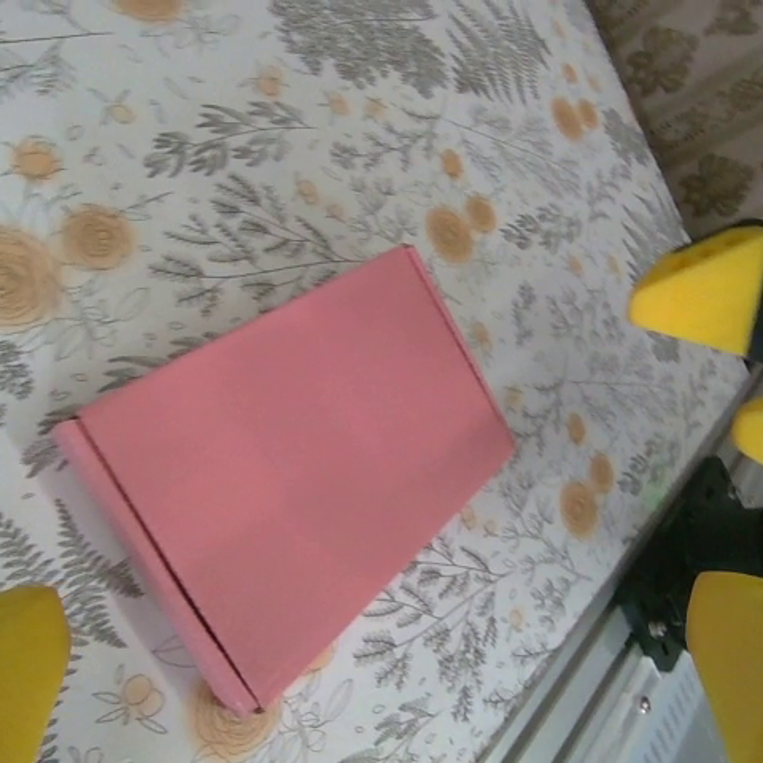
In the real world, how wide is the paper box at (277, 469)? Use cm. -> 13.0 cm
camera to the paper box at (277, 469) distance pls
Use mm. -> 258 mm
